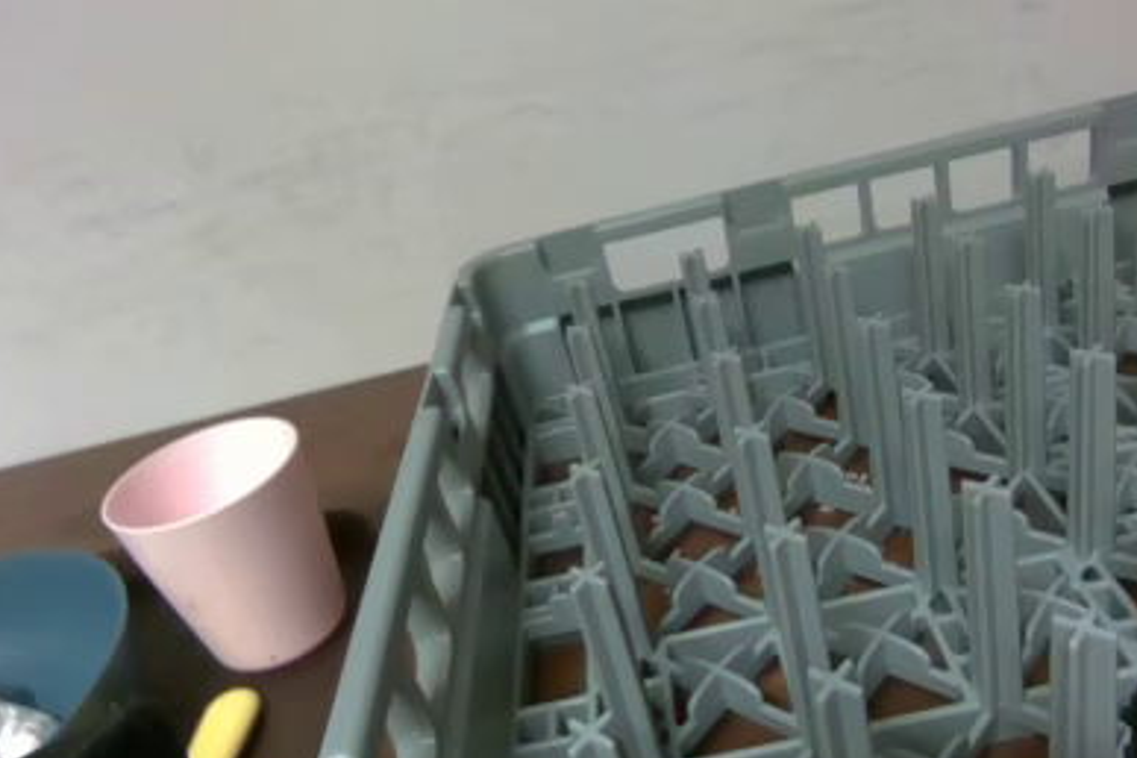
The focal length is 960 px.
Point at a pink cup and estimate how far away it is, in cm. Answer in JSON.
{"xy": [207, 521], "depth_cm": 33.9}
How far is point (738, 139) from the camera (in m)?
0.574
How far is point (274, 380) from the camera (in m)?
0.627
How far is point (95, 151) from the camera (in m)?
0.549
